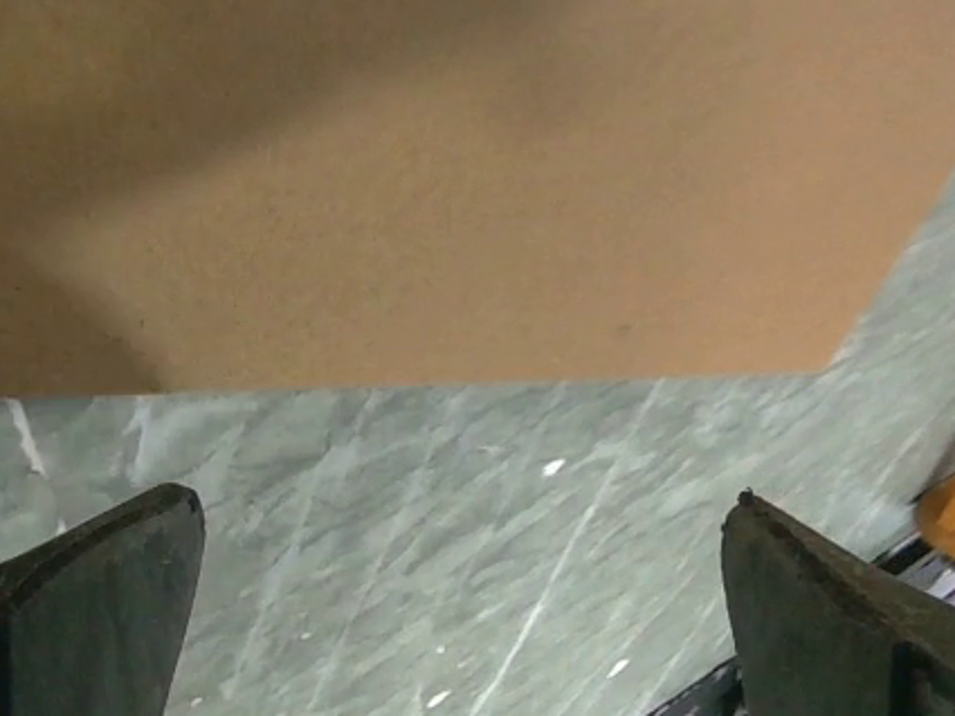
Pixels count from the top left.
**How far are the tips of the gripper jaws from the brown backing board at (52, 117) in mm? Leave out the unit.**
78

